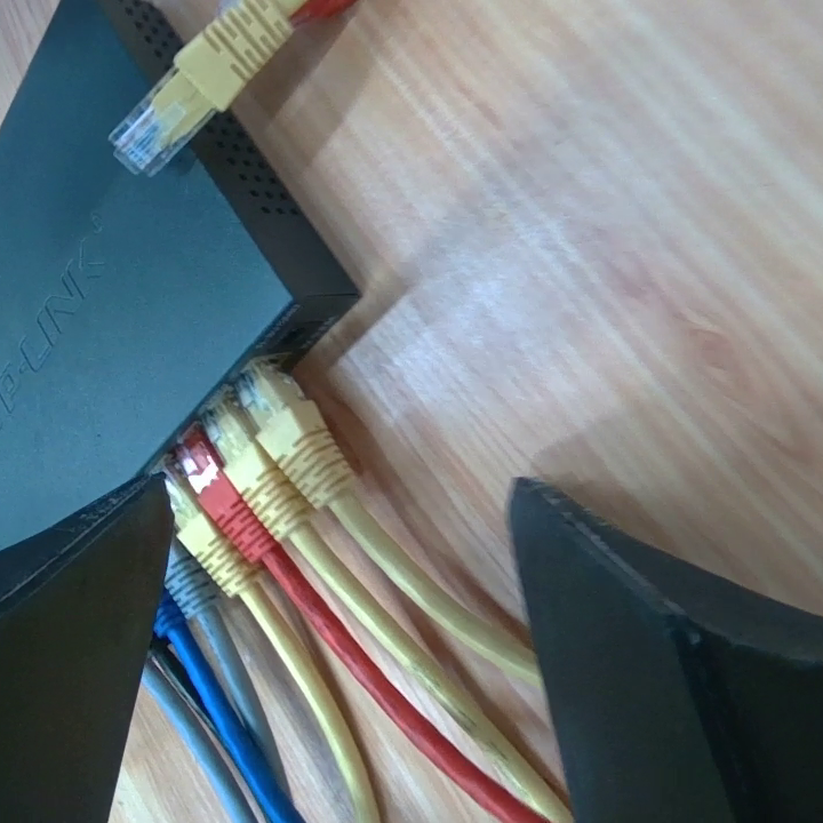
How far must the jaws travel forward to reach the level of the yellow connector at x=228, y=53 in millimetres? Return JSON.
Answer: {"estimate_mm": 66}
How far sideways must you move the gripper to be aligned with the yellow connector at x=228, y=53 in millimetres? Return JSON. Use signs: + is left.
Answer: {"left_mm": 23}
